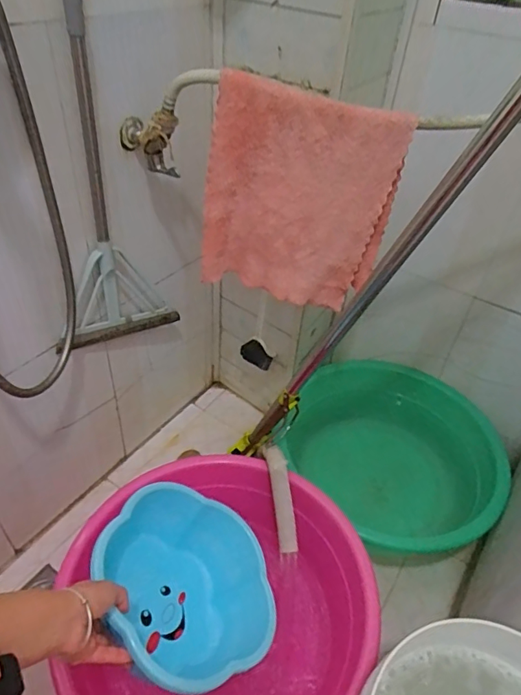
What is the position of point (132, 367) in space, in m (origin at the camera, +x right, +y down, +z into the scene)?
(-0.272, 0.042, 1.024)

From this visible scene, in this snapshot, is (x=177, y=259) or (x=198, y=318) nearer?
(x=177, y=259)

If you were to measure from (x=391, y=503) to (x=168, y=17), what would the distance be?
1.05 meters

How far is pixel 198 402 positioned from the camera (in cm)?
129.8

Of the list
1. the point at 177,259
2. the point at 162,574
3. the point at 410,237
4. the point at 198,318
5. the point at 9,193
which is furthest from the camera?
the point at 198,318

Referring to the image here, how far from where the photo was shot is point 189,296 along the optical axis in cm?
110.2

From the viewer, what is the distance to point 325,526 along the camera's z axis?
87.4 centimetres

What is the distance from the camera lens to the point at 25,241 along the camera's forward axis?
2.199ft

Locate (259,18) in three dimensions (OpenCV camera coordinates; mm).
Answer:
(-2, -516, 772)

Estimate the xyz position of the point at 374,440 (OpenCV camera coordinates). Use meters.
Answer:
(0.275, 0.224, 1.168)

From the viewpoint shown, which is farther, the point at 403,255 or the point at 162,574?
the point at 162,574

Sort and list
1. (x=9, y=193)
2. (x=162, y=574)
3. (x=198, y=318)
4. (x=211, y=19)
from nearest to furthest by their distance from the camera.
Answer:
(x=9, y=193)
(x=162, y=574)
(x=211, y=19)
(x=198, y=318)

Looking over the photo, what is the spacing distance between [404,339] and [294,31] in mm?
681

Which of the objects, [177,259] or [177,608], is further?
[177,259]

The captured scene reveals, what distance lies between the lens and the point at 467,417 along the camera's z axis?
3.572 feet

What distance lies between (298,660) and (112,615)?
0.41 meters

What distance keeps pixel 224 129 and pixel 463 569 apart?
3.145 ft

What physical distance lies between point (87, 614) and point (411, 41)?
38.88 inches

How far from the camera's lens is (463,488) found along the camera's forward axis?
1058 mm

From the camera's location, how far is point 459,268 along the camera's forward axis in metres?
1.03

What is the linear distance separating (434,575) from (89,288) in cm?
88.5

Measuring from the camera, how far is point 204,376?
51.26 inches

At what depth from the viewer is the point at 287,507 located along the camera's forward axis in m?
0.83
